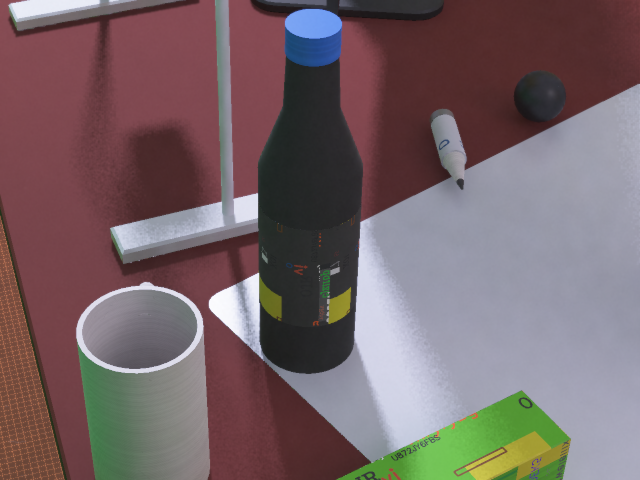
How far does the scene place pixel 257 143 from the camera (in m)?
1.015

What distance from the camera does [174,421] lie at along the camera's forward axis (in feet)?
2.312

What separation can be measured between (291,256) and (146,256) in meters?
0.169

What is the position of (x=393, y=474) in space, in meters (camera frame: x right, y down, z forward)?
(0.039, 0.125, 0.719)

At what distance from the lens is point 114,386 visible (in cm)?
68.2

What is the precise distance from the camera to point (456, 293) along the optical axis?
889 mm

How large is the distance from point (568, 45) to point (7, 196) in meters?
0.483

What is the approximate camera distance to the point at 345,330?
82.2 cm

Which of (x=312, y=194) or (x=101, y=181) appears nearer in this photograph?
(x=312, y=194)

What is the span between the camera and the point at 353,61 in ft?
3.625

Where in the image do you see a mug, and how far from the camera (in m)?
(145, 402), 0.688 m

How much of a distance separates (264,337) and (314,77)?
194 millimetres

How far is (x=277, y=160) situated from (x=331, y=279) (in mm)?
85

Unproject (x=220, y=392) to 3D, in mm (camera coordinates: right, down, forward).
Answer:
(-60, 93, 817)

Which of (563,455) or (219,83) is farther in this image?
(219,83)

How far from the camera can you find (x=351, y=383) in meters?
0.824

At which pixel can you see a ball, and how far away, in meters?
[539, 96], 1.015 meters

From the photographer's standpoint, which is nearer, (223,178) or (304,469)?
(304,469)

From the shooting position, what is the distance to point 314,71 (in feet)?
2.318
